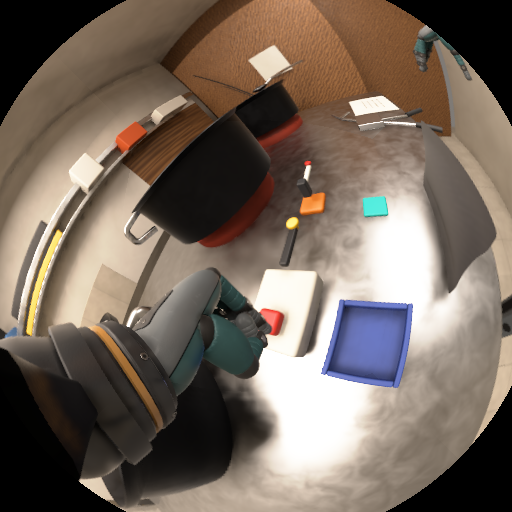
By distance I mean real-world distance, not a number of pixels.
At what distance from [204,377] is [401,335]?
423mm

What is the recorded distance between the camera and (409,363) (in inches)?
6.23

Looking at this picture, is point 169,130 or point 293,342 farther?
point 169,130

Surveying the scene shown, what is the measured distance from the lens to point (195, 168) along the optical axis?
1.248 feet

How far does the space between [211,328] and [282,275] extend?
0.261 m

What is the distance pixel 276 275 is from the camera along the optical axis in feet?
1.138

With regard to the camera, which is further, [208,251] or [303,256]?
[208,251]

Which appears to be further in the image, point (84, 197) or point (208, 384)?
point (84, 197)

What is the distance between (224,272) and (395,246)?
474 millimetres

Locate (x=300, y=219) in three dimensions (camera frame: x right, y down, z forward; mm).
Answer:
(124, -101, 463)

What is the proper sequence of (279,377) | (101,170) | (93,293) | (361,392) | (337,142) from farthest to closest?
(93,293), (101,170), (337,142), (279,377), (361,392)

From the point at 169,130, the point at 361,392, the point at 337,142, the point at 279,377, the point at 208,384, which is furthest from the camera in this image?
the point at 169,130

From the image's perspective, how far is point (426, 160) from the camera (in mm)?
187

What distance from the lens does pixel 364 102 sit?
61.0 cm

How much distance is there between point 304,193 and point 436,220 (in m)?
0.334

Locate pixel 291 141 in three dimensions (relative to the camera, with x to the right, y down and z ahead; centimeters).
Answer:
(19.4, -62.5, 78.8)

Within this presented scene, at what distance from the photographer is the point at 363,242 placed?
0.319 m

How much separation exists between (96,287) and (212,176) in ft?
3.751

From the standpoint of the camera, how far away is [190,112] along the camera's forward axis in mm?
1302

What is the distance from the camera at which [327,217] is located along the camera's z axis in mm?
410

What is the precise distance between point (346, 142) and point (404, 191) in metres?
0.366

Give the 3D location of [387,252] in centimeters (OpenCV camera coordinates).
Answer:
(26.1, -0.7, 27.5)

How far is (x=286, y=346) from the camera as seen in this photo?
0.844 feet
